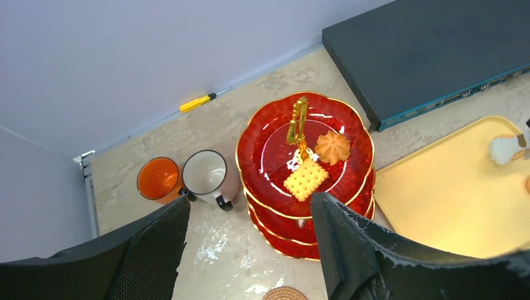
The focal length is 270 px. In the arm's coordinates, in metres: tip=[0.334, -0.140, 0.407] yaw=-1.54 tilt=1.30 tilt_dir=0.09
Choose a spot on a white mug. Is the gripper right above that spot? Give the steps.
White mug: at (210, 179)
Going straight down, the gripper lands at: (300, 257)
Gap right in the picture ~ -0.175 m
Gap up in the picture ~ 0.151 m
Picture right, in the arm's axes = (cos(yaw), sin(yaw)) = (cos(-1.54), sin(-1.54)) = (0.031, -1.000)
Picture up, in the arm's axes = (-sin(yaw), cos(yaw)) = (1.000, 0.031)
Move = gap right * picture right + gap up * picture up = -0.175 * (0.031, -1.000) + 0.151 * (1.000, 0.031) = (0.146, 0.180) m
Goal = tip + move = (0.334, -0.140) + (0.146, 0.180) = (0.480, 0.040) m
Length of the move = sqrt(0.146**2 + 0.180**2) = 0.232 m
Lined up (within 0.02 m)? 0.232 >= 0.02, so no
